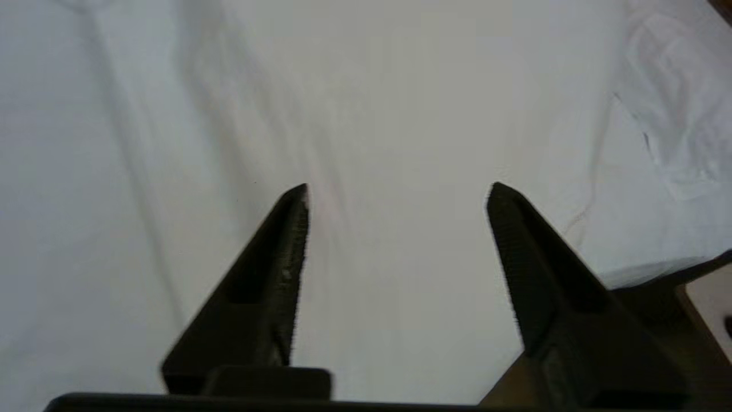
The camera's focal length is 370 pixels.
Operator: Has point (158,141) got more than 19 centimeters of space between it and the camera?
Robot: Yes.
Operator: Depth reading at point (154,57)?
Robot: About 26.0 centimeters.
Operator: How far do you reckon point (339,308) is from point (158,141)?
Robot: About 16.8 centimeters.
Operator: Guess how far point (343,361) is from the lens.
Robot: About 28.8 centimeters.
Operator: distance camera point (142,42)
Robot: About 26.4 centimeters.
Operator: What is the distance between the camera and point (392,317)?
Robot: About 30.7 centimeters.
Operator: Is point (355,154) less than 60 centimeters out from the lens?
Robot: Yes.
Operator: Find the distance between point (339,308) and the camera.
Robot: About 27.6 centimeters.
